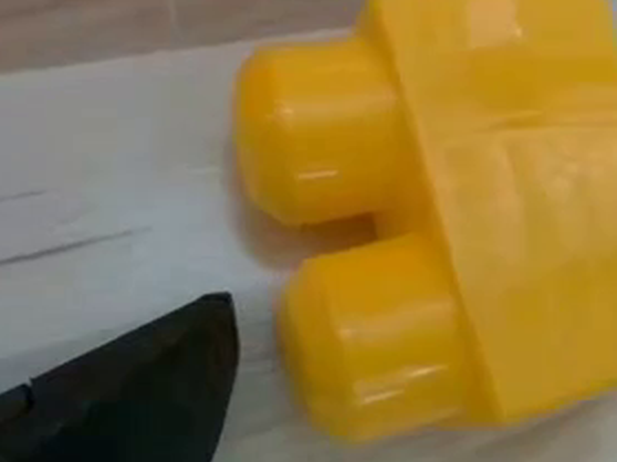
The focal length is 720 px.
**does the spot at (531, 215) sit closer to the lens than the spot at (584, 421) does
Write 1 for yes and 0 for no.**
1

**Say the depth of the spot at (120, 295). (Unit: centimetres) Leave out the unit.**
11.7

**Roughly how far is the spot at (120, 295) from the spot at (584, 421) in the actual scene? (Unit: centimetres) Leave out the unit.**
8.1

